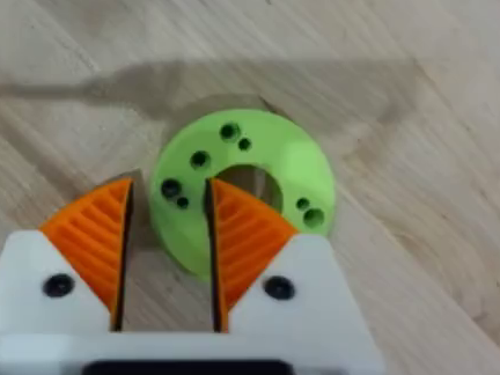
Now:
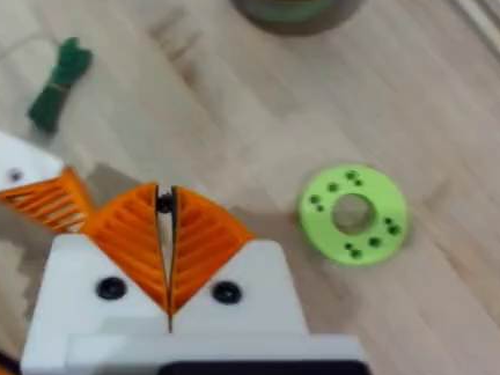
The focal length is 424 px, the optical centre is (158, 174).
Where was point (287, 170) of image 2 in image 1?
[121, 135]
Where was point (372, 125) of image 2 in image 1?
[257, 25]
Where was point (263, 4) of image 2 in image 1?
out of view
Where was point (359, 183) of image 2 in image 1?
[246, 146]
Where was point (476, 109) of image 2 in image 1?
out of view
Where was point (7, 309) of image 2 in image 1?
out of view
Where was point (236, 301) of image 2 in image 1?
on the gripper
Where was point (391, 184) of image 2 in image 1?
[302, 137]
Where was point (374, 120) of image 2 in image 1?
[260, 15]
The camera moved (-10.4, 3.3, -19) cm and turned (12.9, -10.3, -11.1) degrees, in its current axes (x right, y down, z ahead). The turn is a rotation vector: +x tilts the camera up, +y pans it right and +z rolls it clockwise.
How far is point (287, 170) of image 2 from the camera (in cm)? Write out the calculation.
In image 1: (121, 135)
Lens distortion: small
Corrected for the turn = (121, 135) rotated by (-12.9, 10.3, 11.1) degrees = (196, 232)
Shift in x = 196 - 287 = -91 px
Pixels from centre = 196 - 158 = 38 px
Depth = (focal length * move right - pixels from centre * move ahead) / shift = (424 * (-10.4) - 38 * (-19)) / (-91) = (-4409.6 - (-722)) / (-91) = -3687.6 / (-91) = 40.5 cm
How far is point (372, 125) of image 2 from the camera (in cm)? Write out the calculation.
In image 1: (257, 25)
Lens distortion: small
Corrected for the turn = (257, 25) rotated by (-12.9, 10.3, 11.1) degrees = (353, 149)
Shift in y = 149 - 125 = 24 px
Pixels from centre = 149 - 174 = -25 px
Depth = (focal length * move down - pixels from centre * move ahead) / shift = (424 * 3.3 - (-25) * (-19)) / 24 = (1399.2 - 475) / 24 = 924.2 / 24 = 38.5 cm
